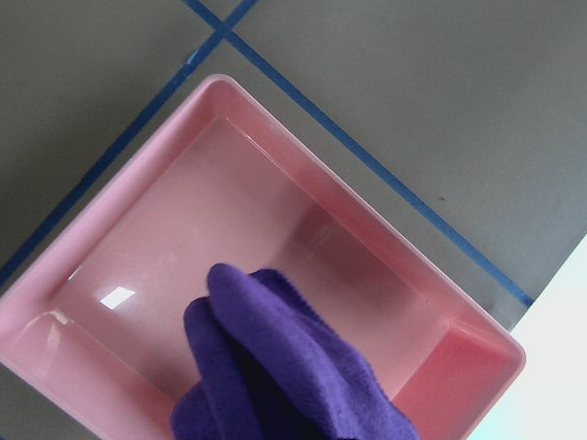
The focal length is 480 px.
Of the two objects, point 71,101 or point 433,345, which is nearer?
point 71,101

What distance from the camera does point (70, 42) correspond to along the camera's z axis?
0.406 metres

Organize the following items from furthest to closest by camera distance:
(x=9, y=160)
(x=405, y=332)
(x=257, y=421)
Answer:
(x=405, y=332) > (x=9, y=160) > (x=257, y=421)

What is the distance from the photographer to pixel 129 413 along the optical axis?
38.0 centimetres

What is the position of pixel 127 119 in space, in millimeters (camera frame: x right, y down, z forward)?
(-146, -89, 415)

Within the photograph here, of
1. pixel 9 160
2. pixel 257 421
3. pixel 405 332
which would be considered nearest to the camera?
pixel 257 421

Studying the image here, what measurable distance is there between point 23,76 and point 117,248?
16.7 cm

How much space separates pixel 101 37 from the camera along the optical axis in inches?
16.11

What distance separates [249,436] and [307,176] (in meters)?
0.249

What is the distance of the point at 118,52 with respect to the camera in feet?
1.351

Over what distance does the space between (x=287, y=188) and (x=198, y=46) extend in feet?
0.490

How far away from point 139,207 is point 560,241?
0.413 meters

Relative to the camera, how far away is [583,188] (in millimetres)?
486

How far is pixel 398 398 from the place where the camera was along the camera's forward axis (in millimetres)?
454

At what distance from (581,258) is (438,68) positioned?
0.800 ft

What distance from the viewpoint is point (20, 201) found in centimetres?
40.5

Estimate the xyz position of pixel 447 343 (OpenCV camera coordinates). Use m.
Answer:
(0.147, 0.118, 0.459)

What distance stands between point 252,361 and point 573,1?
0.492m

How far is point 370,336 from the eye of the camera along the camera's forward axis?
45.2cm

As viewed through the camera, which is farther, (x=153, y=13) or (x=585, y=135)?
(x=585, y=135)

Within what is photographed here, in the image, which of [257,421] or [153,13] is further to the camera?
[153,13]

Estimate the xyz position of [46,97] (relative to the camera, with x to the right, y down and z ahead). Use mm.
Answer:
(-211, -105, 405)

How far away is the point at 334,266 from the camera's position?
0.445 meters
